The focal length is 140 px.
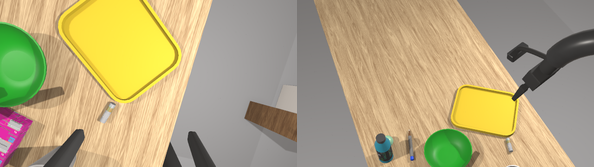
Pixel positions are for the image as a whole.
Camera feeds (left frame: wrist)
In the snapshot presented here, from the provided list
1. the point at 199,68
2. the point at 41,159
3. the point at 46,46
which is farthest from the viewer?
the point at 199,68

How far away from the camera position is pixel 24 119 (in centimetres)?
31.6

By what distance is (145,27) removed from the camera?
32.4 centimetres

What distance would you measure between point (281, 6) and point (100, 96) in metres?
1.702

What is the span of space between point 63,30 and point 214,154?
1.497 m

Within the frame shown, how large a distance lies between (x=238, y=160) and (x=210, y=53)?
104.0 cm

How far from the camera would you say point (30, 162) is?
33.5 cm

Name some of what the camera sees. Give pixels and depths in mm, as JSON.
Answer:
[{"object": "battery", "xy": [108, 112], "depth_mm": 324}, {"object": "bowl", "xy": [19, 66], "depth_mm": 309}, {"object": "tray", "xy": [120, 44], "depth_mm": 323}]

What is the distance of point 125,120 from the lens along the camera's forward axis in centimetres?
34.4

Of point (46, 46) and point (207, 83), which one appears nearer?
point (46, 46)

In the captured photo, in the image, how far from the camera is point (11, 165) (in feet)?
1.090

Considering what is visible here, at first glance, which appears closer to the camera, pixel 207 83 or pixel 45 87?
pixel 45 87

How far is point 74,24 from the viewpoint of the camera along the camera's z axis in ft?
1.020

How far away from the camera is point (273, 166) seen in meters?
1.384

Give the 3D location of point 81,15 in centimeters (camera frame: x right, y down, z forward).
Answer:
(-14.7, -15.0, 31.0)

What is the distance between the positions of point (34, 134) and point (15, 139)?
33 mm

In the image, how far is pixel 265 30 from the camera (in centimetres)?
124.2

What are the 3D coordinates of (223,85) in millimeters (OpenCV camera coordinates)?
(661, 23, 1260)
